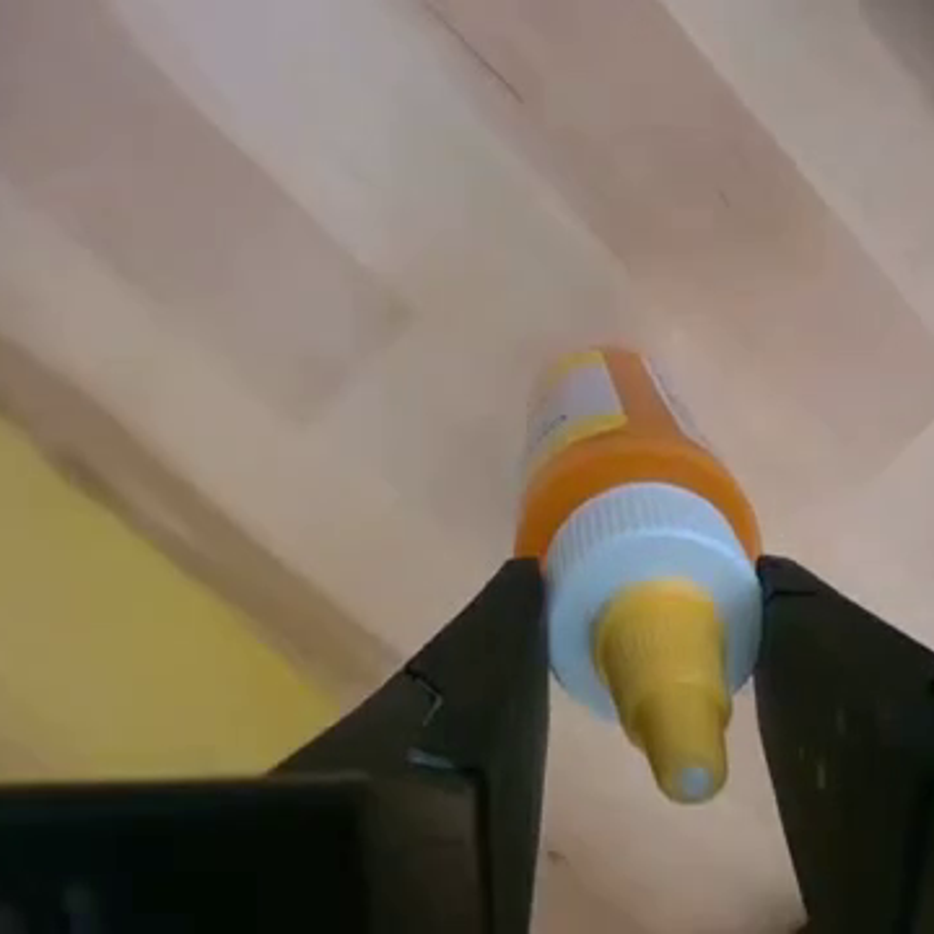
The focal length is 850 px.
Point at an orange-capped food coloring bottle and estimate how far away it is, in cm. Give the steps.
Location: (636, 520)
Edge pixels: (546, 574), (753, 574)
Span in pixels = 753 - 546 = 207 px
Actual span ≈ 2.4 cm
Distance = focal length × actual span / span in pixels = 850 × 2.4 / 207 = 9.9 cm
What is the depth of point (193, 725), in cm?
24.2
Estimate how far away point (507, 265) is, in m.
0.200
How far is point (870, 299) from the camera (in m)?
0.206
